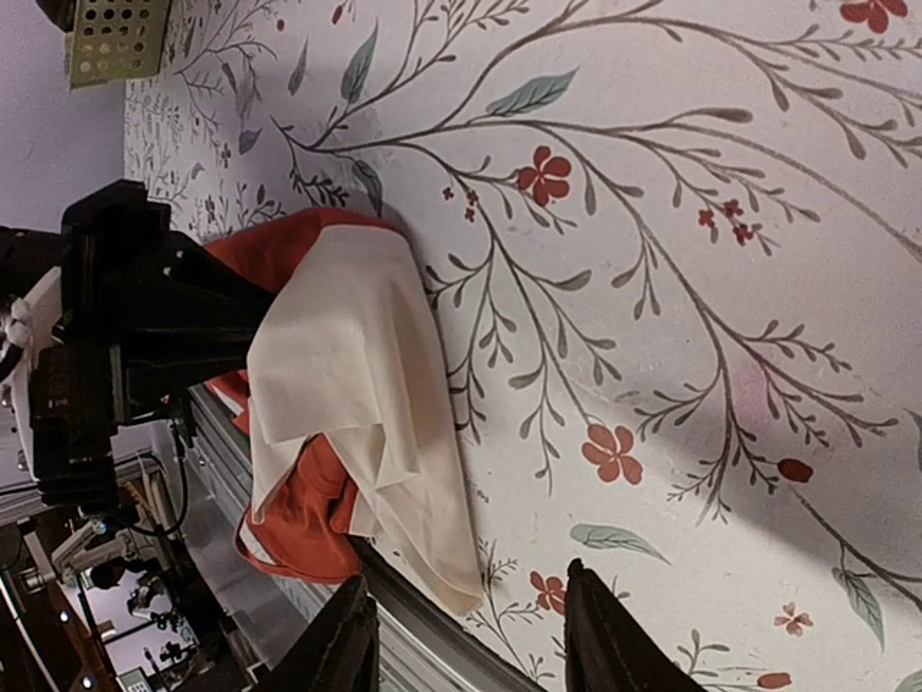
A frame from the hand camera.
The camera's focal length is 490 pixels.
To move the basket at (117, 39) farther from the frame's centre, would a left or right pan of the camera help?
right
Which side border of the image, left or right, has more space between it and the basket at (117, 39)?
right
